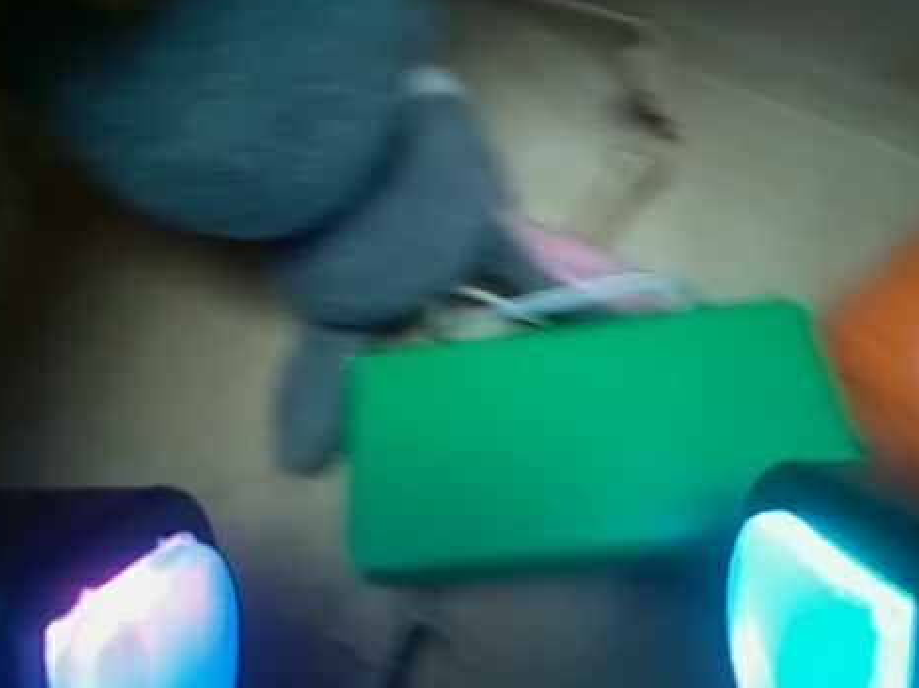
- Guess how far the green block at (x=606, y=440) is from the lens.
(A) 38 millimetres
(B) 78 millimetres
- (B) 78 millimetres
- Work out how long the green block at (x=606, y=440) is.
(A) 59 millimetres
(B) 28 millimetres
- (A) 59 millimetres
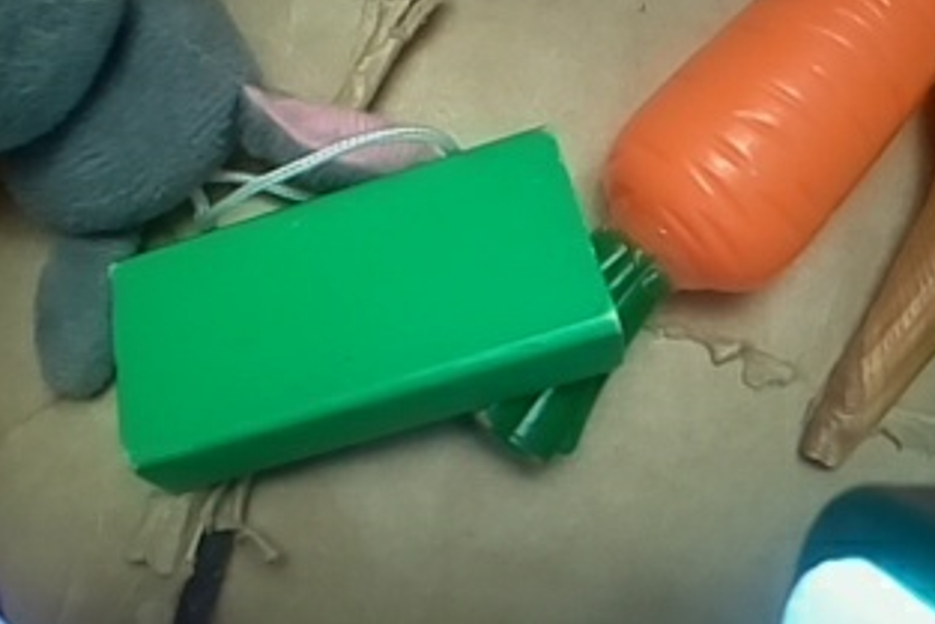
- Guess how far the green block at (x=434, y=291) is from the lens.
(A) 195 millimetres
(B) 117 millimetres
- (B) 117 millimetres
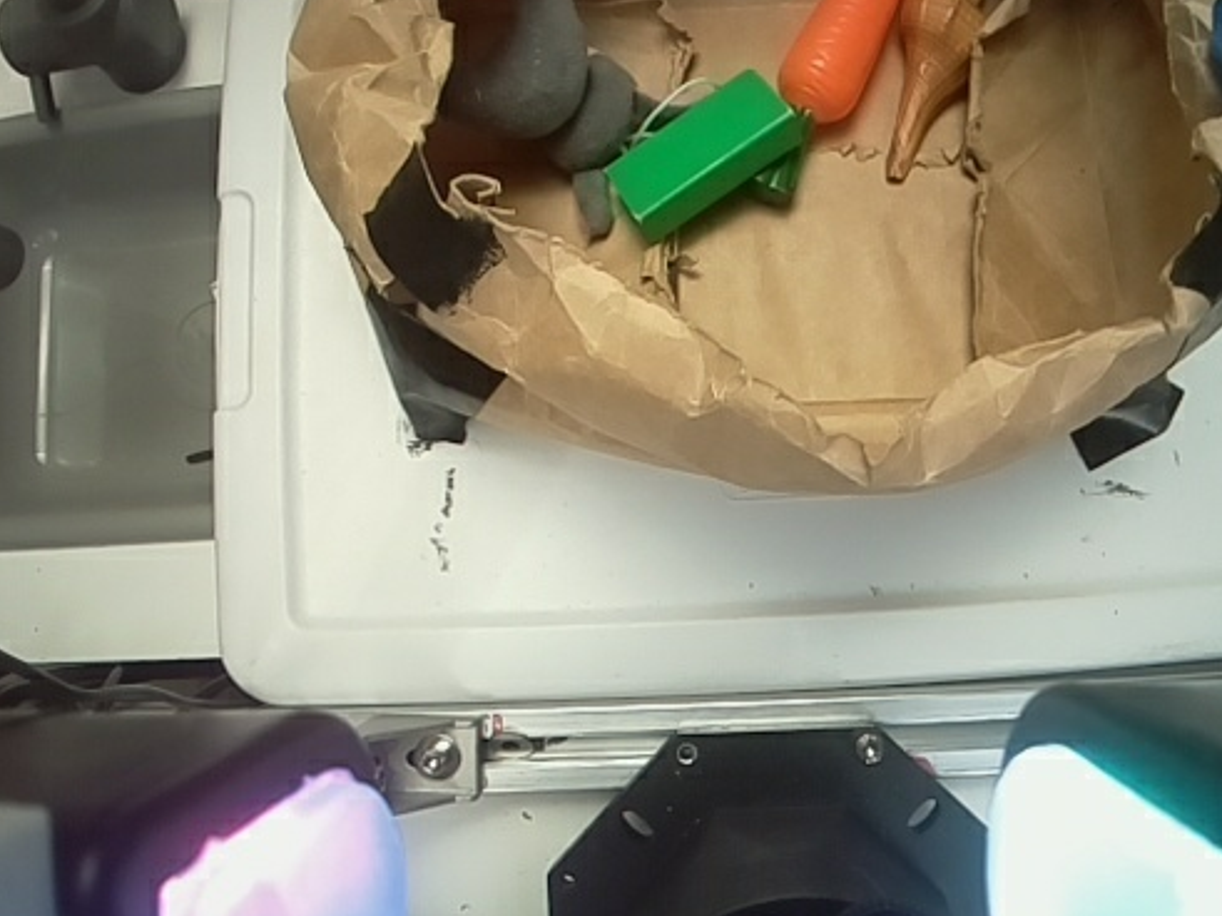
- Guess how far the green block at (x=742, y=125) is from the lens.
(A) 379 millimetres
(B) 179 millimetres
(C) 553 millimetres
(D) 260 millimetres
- (D) 260 millimetres
